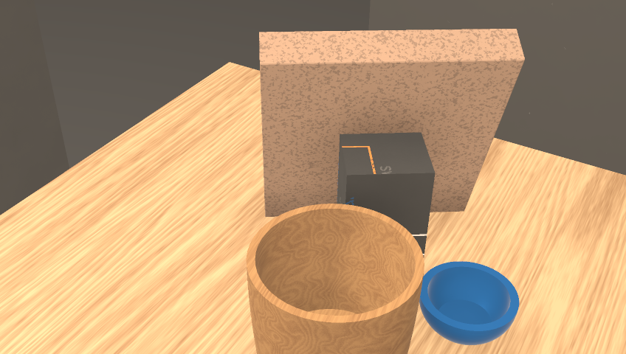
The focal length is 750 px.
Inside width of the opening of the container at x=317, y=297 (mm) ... 81
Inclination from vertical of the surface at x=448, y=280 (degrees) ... 17
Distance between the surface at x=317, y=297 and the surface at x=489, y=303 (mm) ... 104
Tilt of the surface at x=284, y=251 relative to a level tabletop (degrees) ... 88
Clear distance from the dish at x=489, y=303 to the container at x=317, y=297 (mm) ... 14
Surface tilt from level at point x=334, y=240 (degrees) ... 88
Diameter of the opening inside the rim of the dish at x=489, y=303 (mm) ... 47
